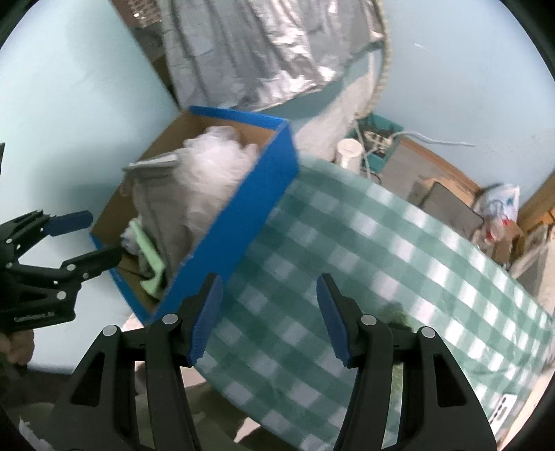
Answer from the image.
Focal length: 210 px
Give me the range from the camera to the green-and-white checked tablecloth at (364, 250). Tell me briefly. Around 27.2 cm.
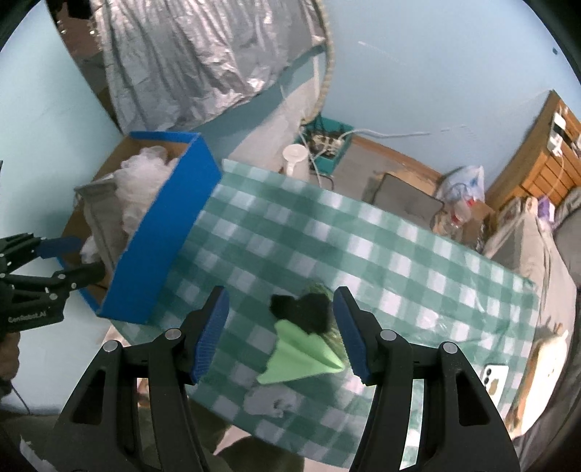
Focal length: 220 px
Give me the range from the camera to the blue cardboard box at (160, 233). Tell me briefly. Around 29.0 cm.
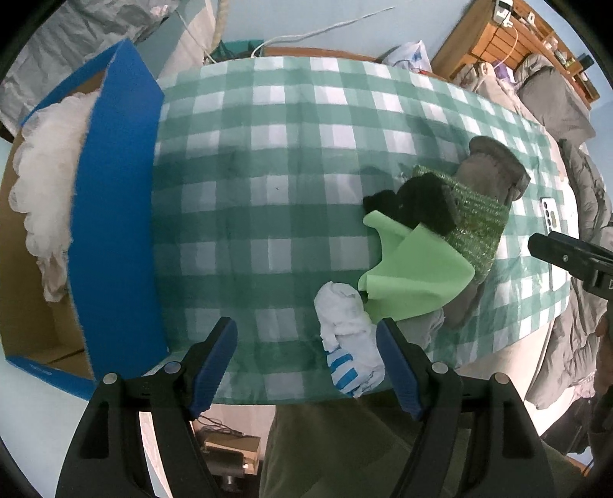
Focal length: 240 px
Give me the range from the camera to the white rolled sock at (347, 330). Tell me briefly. Around 15.3 cm.
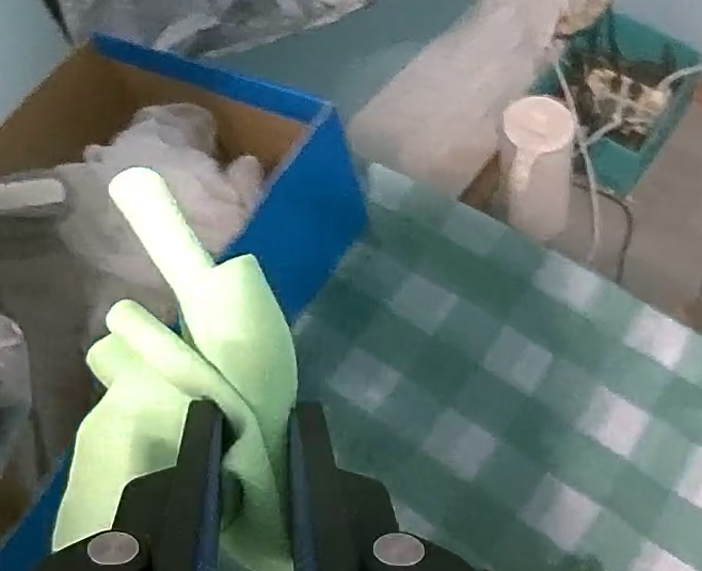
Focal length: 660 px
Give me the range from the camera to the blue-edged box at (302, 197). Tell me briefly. Around 35.3 cm.
